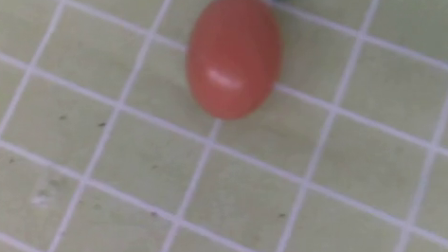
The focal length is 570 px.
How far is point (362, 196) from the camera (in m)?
0.26
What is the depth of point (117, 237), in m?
0.26
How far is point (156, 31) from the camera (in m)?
0.28
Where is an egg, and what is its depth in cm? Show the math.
Location: (233, 53)
Endpoints: (187, 53), (280, 57)
Span in the image = √((280 - 187)² + (57 - 53)²) = 93 px
Actual span ≈ 4.1 cm
Depth = focal length · actual span / span in the image = 570 · 4.1 / 93 = 25.1 cm
